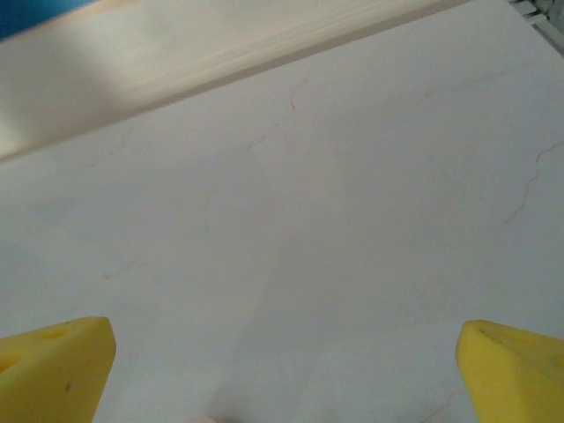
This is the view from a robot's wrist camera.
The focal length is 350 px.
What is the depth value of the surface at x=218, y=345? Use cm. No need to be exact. approximately 26 cm
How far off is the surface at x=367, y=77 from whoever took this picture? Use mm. approximately 361 mm
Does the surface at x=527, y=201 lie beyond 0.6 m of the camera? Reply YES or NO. NO
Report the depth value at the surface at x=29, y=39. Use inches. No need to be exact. approximately 15 in
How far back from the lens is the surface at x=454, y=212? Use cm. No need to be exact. approximately 26 cm
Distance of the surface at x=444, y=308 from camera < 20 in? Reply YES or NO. YES
